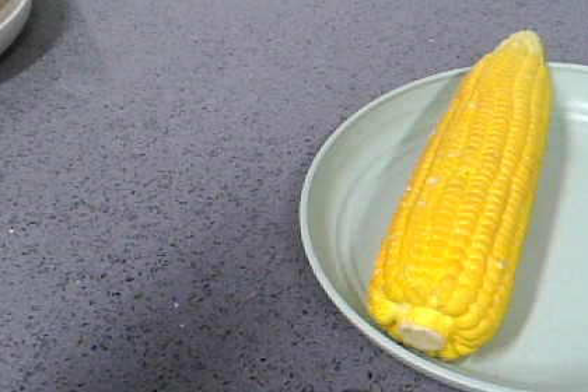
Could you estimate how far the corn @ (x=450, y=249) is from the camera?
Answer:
9.8 inches
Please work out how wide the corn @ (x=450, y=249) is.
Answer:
1.9 inches
